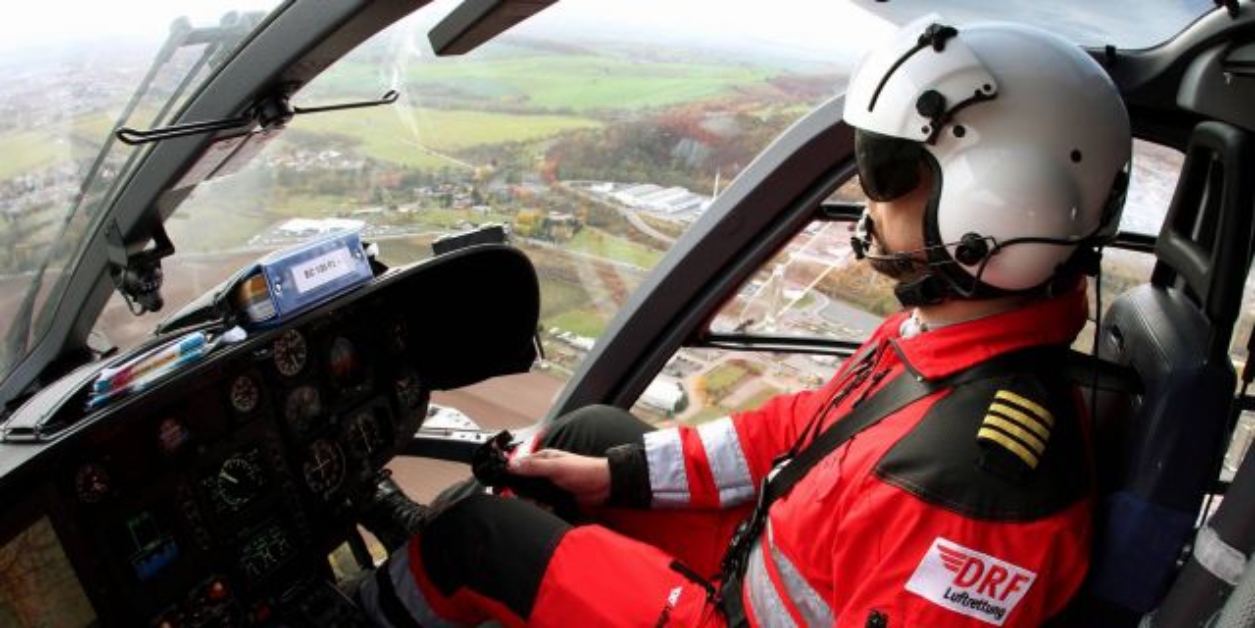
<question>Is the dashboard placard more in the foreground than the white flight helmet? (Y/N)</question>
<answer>N</answer>
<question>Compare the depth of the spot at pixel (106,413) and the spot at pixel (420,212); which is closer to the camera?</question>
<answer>spot at pixel (106,413)</answer>
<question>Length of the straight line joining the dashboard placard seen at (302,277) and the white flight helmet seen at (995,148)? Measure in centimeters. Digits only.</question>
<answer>82</answer>
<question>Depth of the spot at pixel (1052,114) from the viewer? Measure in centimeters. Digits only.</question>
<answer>107</answer>
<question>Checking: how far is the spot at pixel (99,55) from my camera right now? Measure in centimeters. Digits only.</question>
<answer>133</answer>
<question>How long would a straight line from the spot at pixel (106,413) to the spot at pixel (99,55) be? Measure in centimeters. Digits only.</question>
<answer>47</answer>
